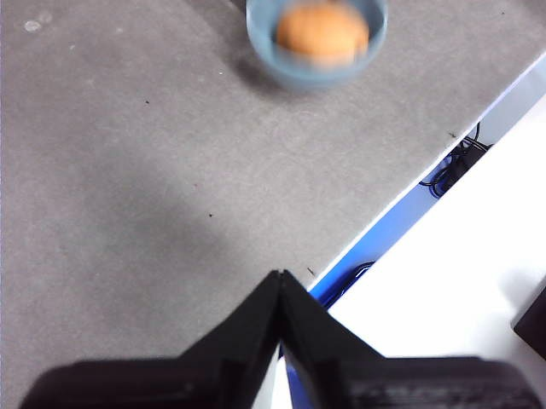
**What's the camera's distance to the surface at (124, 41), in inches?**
I'd estimate 17.2 in.

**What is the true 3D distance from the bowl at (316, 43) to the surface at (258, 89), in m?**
Approximately 0.085 m.

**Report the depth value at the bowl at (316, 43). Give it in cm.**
Close to 37.1 cm.

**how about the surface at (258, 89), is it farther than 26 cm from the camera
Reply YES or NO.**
YES

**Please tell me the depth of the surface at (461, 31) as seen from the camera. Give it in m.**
Its depth is about 0.471 m.

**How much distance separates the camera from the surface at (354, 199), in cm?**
Maybe 38.4 cm.

